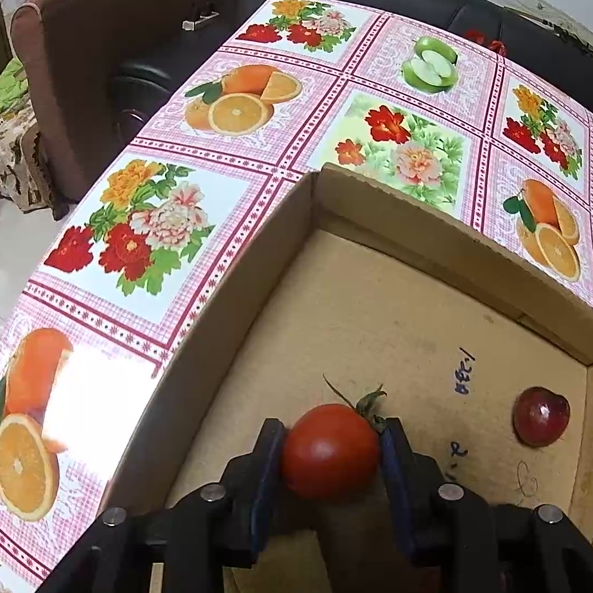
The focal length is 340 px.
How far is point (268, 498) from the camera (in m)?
0.08
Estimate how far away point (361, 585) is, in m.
0.11
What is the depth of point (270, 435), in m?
0.11
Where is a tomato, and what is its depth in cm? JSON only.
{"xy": [331, 448], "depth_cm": 10.1}
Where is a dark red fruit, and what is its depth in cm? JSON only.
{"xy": [542, 413], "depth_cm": 13.0}
